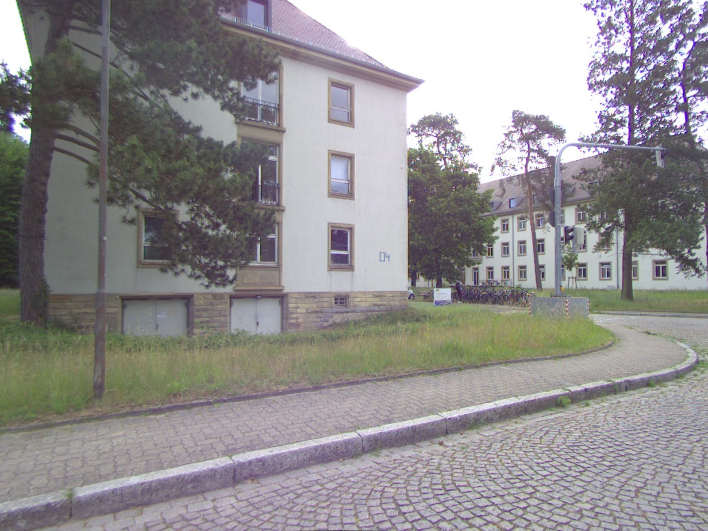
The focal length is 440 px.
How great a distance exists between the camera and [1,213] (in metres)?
39.2

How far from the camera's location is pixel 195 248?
10697 mm

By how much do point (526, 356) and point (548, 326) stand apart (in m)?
2.57

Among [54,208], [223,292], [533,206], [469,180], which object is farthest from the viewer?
[533,206]

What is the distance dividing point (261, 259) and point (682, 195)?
23.2 m

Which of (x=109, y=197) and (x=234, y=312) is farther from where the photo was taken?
(x=234, y=312)

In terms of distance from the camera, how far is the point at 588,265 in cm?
5594

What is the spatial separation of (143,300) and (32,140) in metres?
7.15

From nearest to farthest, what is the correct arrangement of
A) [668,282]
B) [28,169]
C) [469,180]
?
1. [28,169]
2. [469,180]
3. [668,282]

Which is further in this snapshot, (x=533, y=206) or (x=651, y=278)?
(x=533, y=206)

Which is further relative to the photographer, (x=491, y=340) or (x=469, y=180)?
(x=469, y=180)

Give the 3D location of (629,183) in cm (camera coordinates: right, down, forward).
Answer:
(1625, -464, 2613)

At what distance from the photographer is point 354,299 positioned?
2191cm

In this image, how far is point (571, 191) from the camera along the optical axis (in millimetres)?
48757

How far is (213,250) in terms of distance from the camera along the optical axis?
417 inches

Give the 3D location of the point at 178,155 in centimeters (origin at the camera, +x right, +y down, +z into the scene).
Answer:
(-360, -217, 884)

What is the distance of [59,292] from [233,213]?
748 cm

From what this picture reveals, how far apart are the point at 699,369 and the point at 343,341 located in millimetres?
6843

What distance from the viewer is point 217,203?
11.7m

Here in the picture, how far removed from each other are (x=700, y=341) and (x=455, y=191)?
80.0 ft

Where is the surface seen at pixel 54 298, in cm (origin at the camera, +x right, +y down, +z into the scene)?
(-1060, 114, 1517)

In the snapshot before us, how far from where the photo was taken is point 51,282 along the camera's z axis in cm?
1517

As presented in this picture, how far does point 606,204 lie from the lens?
27700 millimetres
